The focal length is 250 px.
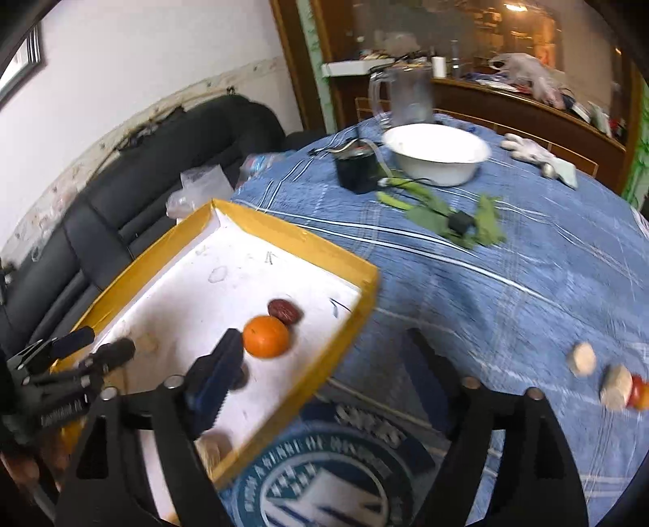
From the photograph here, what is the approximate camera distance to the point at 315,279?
227 millimetres

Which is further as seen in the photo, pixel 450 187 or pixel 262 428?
pixel 450 187

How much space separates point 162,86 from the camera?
2.407ft

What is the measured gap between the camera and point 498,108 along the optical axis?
1.605ft

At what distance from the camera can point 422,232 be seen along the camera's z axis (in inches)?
8.41

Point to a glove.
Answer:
[527,148]

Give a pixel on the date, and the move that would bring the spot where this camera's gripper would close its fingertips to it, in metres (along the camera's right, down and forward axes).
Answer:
(285,311), offset (-0.030, -0.002, 0.065)

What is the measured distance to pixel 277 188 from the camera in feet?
1.094

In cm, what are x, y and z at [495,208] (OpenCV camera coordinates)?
(20.9, -7.0, 24.1)

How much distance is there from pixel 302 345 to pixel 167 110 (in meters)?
1.222

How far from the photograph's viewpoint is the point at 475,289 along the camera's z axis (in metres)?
0.174

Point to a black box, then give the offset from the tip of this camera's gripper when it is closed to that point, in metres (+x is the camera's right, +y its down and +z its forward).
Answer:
(357,170), offset (0.043, -0.154, 0.157)

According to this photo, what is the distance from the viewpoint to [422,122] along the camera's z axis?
341 millimetres

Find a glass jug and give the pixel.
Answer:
(406,95)

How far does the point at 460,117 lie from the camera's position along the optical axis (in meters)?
0.601

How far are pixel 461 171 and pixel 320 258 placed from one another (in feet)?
0.686

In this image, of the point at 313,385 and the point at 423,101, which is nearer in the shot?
the point at 313,385

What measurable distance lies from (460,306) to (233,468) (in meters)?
0.203

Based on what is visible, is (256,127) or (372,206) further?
(256,127)

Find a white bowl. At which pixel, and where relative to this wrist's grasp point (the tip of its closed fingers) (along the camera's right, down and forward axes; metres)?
[436,152], offset (0.172, -0.210, 0.191)

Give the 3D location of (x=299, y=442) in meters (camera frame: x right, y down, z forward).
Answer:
(-0.015, 0.120, 0.140)

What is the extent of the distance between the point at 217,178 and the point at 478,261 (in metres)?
0.684
